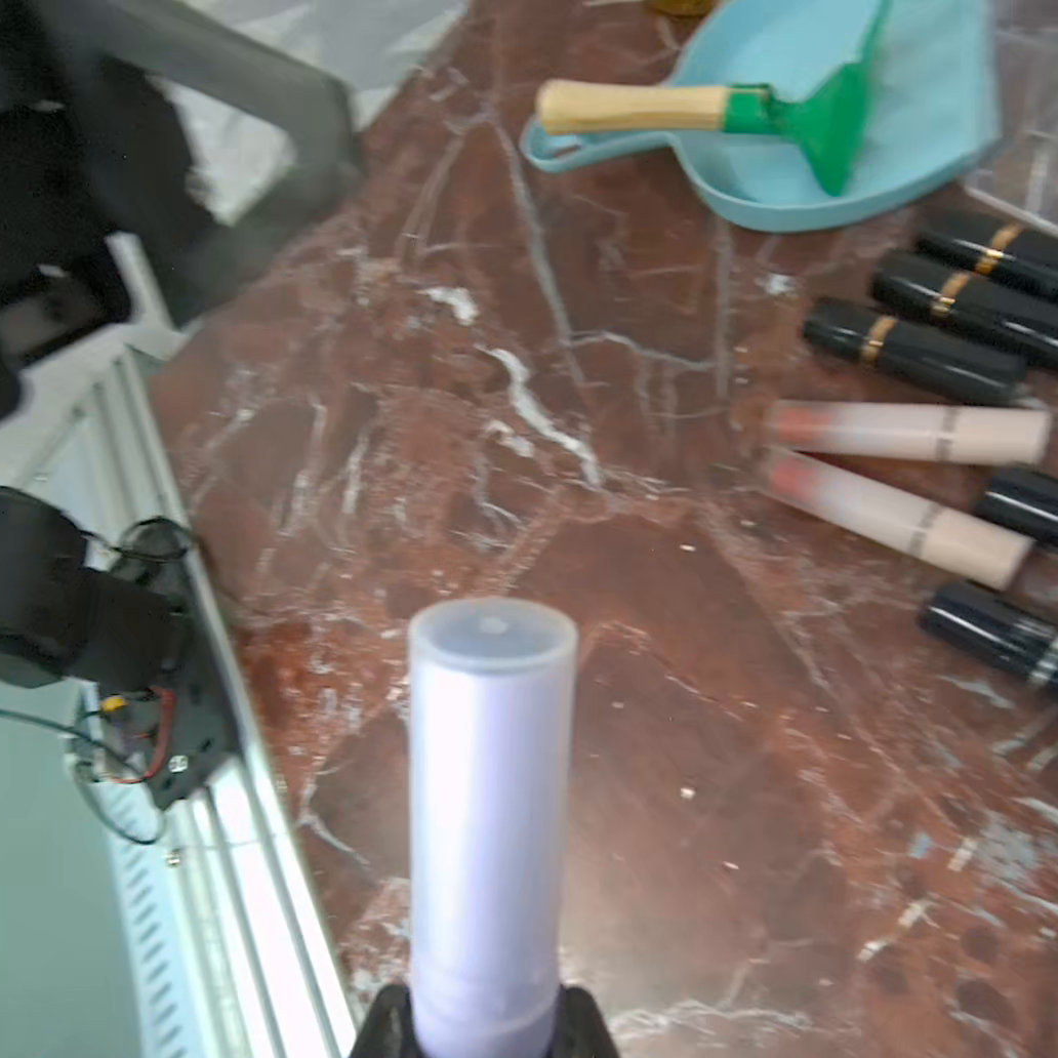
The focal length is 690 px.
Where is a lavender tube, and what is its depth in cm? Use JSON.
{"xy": [490, 647], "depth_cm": 6.5}
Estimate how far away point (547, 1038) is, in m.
0.077
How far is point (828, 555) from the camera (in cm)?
27.3
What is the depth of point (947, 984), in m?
0.218
